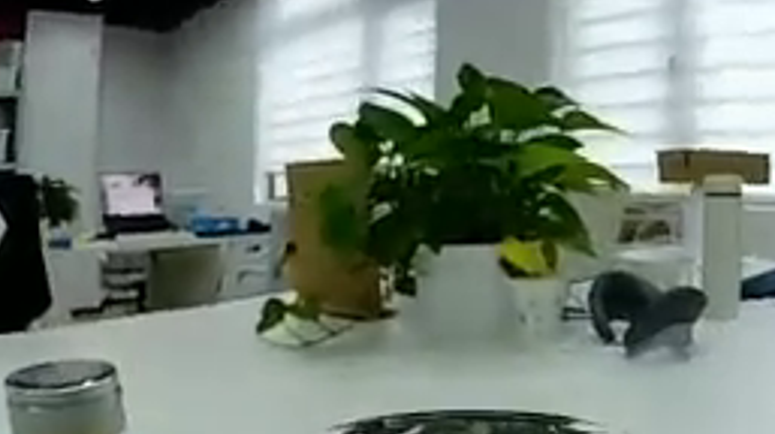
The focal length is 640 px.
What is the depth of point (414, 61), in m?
3.14
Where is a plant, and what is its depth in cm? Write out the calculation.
Pixel: (480, 167)
Endpoints: (324, 194), (583, 156)
Size in pixels = √((583 − 324)² + (194 − 156)²) = 262 px
Physical size ≈ 32.7 cm
Distance = focal length × physical size / size in pixels = 640 × 32.7 / 262 = 79.9 cm
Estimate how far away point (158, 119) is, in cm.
486.6
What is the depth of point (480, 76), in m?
0.85
